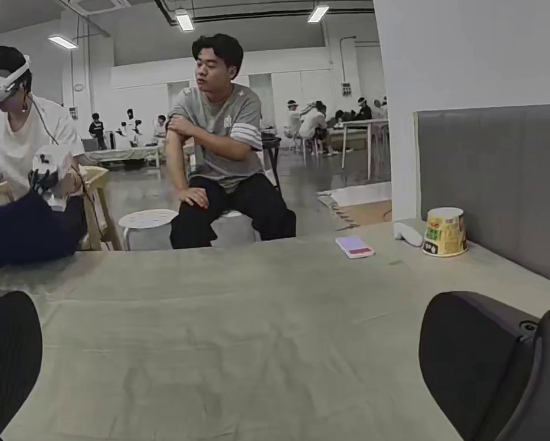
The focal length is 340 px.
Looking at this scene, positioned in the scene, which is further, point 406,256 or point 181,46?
point 181,46

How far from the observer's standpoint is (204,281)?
842 millimetres

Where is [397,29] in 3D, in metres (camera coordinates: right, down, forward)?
(0.564, -0.791, 1.244)

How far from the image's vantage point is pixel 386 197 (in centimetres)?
328.8

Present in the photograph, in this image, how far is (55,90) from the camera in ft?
22.21

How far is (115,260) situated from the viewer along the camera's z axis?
3.195ft

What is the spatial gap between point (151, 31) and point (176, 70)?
4.130 feet

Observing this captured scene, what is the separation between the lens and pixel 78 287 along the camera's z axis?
0.79m

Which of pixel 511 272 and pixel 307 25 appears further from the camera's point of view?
pixel 307 25

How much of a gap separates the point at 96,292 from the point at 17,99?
0.87 m

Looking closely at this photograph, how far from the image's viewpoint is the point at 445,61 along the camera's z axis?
0.98 m

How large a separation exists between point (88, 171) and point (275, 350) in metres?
1.27

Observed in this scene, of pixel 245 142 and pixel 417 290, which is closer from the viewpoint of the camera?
pixel 417 290

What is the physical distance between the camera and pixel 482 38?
2.507ft

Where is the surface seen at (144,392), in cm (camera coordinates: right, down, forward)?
(-18.7, 27.9, 46.4)

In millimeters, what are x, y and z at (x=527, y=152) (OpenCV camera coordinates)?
(588, -114, 635)

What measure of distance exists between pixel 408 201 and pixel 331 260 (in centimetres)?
75.0

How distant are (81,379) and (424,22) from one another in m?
1.45

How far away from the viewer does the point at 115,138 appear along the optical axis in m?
7.33

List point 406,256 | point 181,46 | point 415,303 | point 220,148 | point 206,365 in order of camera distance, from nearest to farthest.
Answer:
point 206,365
point 415,303
point 406,256
point 220,148
point 181,46

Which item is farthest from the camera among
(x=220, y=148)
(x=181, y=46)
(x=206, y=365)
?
(x=181, y=46)

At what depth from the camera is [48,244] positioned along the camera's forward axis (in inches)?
34.90

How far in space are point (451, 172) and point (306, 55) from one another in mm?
7424
